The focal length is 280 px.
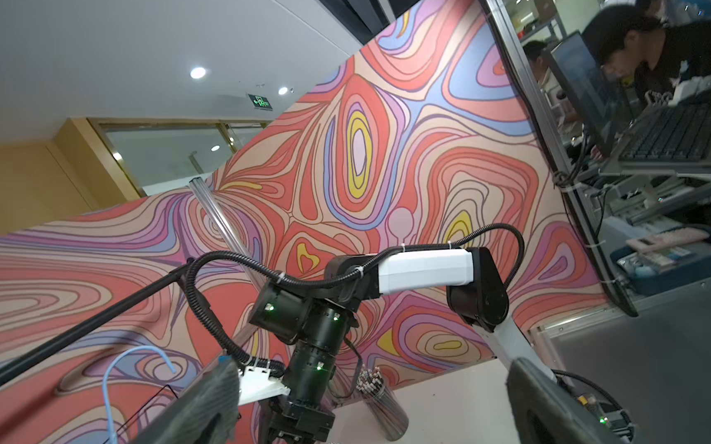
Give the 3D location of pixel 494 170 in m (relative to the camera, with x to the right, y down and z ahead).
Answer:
(0.383, -0.134, 0.738)

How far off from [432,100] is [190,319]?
2.928 ft

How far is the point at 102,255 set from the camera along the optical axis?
28.73 inches

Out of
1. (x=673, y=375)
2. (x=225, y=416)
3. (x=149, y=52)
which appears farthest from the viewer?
(x=149, y=52)

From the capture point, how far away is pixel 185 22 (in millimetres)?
1963

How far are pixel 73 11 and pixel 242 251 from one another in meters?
1.64

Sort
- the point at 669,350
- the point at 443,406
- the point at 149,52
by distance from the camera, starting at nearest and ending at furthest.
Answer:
the point at 669,350 < the point at 443,406 < the point at 149,52

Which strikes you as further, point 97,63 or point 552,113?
point 97,63

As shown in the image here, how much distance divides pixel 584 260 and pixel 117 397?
1191 mm

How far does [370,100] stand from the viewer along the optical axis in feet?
2.53

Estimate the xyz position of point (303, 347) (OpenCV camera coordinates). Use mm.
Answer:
(-66, 151, 364)

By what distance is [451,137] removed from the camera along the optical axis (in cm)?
74.4

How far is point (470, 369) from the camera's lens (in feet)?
2.77

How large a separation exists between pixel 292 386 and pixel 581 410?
1.080 feet

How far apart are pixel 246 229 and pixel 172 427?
39.90 inches

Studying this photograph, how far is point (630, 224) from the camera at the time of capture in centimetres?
95.3

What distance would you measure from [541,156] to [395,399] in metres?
0.76

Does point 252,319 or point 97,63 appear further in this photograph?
point 97,63

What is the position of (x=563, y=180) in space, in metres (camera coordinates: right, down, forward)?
(0.534, -0.101, 0.677)

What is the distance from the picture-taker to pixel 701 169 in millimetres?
469

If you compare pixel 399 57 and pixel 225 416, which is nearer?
pixel 225 416

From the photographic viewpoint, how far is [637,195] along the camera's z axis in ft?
3.33

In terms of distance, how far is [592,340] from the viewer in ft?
2.27
